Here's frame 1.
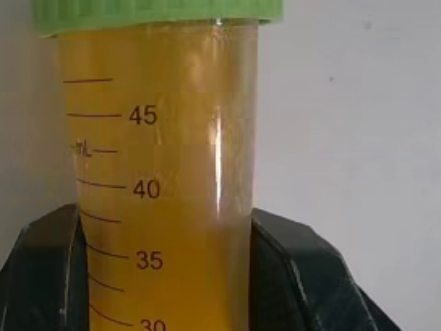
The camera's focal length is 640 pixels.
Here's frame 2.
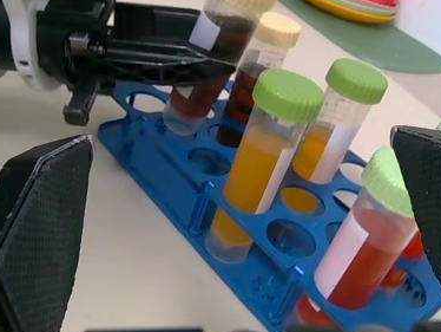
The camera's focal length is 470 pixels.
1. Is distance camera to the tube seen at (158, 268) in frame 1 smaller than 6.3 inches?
yep
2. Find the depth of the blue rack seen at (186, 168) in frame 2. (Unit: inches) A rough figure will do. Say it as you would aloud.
eleven inches
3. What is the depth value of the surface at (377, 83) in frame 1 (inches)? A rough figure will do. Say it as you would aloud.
five inches
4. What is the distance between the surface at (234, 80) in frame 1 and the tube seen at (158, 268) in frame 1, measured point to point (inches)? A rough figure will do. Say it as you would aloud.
one inch
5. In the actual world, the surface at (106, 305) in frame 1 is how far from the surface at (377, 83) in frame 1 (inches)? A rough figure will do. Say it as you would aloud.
three inches
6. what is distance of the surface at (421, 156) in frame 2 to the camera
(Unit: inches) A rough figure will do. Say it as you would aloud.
four inches
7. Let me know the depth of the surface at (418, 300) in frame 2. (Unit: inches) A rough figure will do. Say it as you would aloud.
ten inches
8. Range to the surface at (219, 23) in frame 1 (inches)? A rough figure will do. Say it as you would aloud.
three inches
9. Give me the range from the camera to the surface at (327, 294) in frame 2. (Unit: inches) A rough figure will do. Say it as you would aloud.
nine inches
